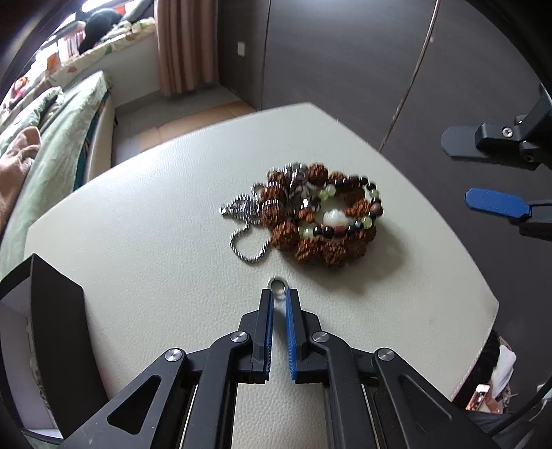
Find the white table and give the pixel. If something is missing from the image, reply 'null'.
=> (138, 241)
Depth comparison between the point at (312, 171) and the point at (207, 93): which is farther?
=> the point at (207, 93)
Could you tell me how far apart the point at (294, 372) and the point at (333, 306) really are?
=> 6.7 cm
